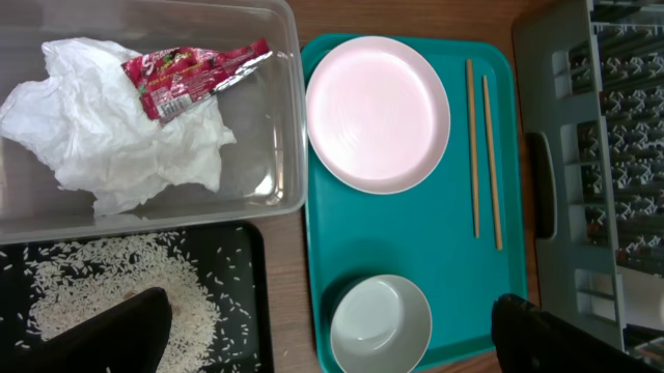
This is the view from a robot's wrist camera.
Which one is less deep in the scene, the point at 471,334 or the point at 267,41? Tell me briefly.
Should be the point at 267,41.
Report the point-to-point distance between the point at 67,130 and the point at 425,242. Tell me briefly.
About 0.407 meters.
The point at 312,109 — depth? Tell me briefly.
0.387 meters, roughly.
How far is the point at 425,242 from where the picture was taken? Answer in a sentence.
It's roughly 0.440 meters from the lens.
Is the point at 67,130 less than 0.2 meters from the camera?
no
